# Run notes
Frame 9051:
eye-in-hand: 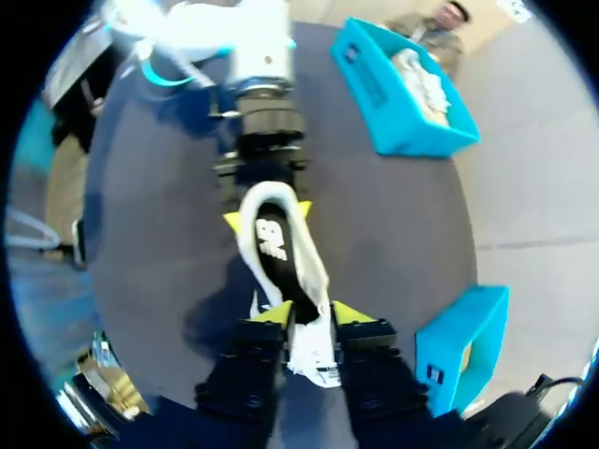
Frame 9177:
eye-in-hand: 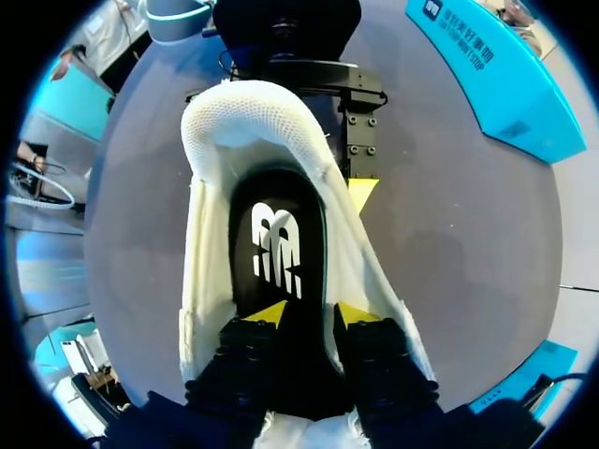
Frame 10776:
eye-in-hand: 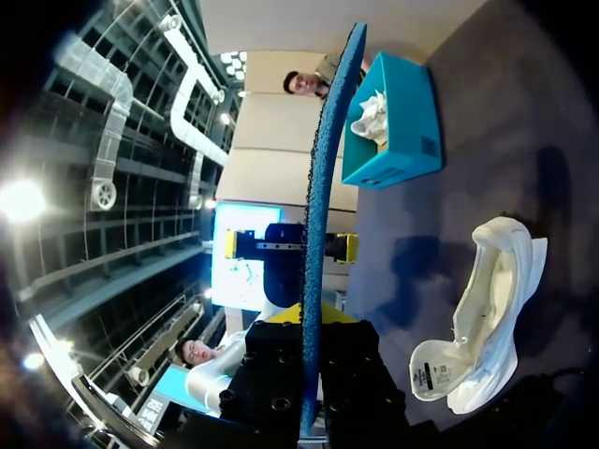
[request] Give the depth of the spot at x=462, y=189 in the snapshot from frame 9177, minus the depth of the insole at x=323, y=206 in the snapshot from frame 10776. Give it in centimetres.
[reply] 9.0 cm
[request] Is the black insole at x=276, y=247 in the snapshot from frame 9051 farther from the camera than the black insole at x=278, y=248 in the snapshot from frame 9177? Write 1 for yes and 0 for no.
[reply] 1
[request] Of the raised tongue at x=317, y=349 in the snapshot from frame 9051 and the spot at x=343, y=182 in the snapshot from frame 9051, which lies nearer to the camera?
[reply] the raised tongue at x=317, y=349 in the snapshot from frame 9051
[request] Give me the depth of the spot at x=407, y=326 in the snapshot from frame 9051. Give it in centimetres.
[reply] around 36.1 cm
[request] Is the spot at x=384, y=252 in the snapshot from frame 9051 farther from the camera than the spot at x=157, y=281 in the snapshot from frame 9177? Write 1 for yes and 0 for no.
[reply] 1
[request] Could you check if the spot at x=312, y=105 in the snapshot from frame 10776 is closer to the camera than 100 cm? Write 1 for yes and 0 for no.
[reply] 0
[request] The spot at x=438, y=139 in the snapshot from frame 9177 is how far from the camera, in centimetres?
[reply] around 16.2 cm
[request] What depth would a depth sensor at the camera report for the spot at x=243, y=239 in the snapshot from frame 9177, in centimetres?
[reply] around 11.4 cm
